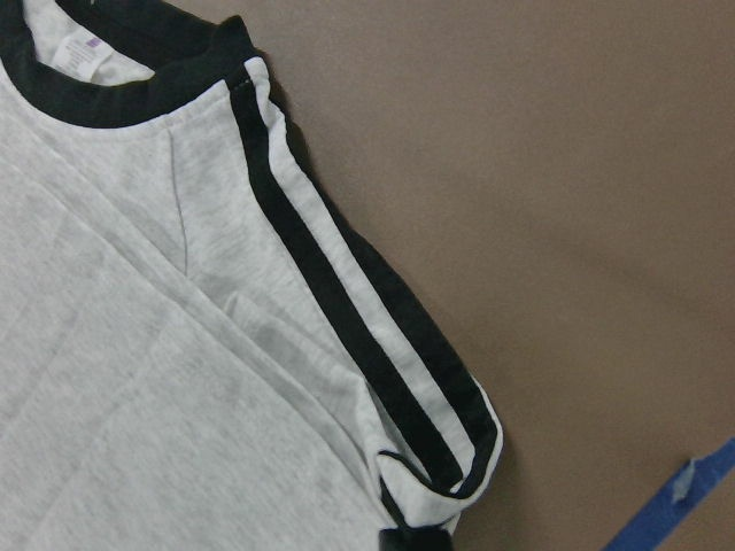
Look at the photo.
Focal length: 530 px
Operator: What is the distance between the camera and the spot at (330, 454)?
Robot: I'd say 18.9 centimeters.
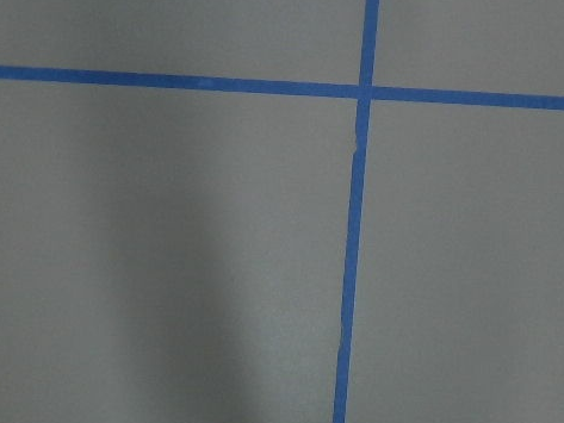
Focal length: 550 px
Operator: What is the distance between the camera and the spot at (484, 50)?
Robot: I'd say 41.7 centimeters.
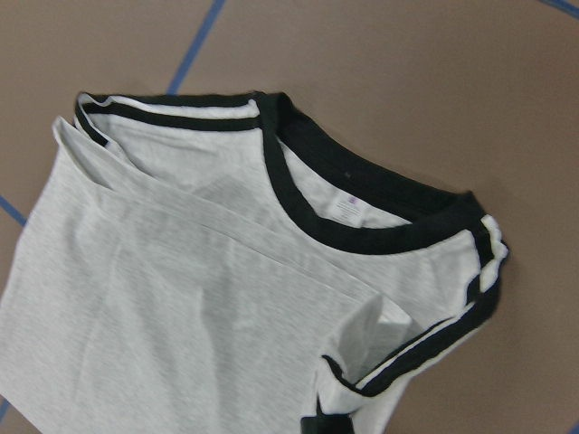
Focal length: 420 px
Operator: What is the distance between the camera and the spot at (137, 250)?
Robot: I'd say 38.3 centimeters.
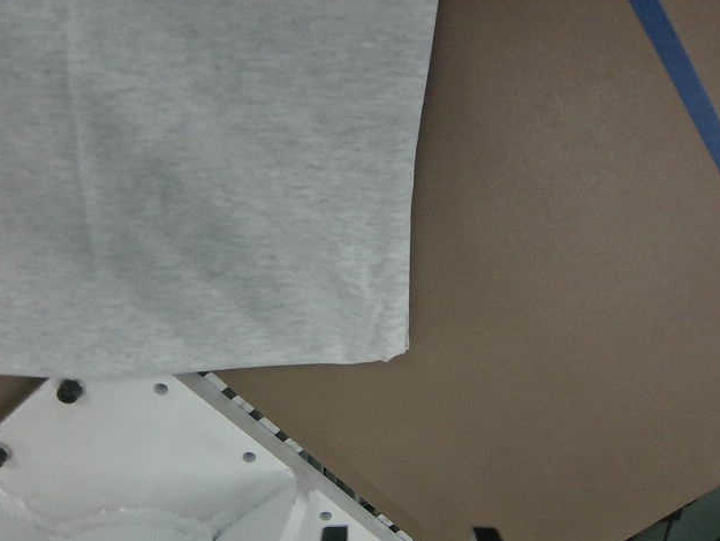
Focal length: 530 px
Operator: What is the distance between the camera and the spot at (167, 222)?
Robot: I'd say 23.2 centimeters.
